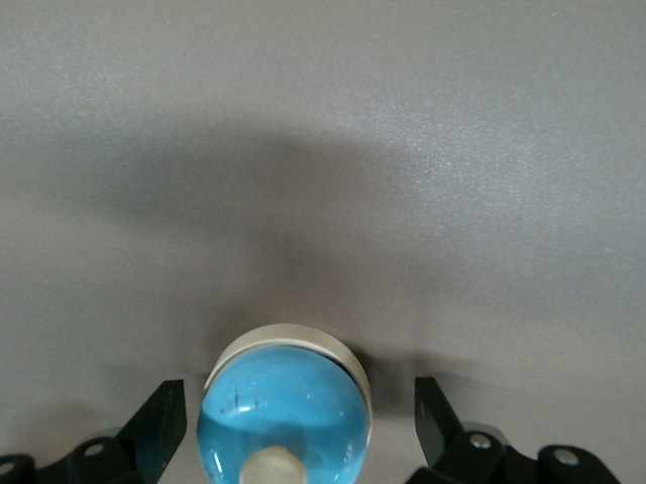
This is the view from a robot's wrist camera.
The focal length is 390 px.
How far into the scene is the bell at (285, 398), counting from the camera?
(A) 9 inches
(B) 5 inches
B

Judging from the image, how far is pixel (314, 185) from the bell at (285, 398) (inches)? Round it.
3 inches

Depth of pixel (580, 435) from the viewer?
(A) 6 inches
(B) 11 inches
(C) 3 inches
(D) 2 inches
A

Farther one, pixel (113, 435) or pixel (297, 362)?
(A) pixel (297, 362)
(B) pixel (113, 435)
B

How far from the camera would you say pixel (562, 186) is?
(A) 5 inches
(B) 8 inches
A

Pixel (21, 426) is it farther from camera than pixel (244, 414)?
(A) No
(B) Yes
B

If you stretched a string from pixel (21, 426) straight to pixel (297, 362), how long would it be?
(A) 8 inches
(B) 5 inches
B

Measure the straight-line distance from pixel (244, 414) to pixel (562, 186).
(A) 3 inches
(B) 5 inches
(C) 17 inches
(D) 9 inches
B

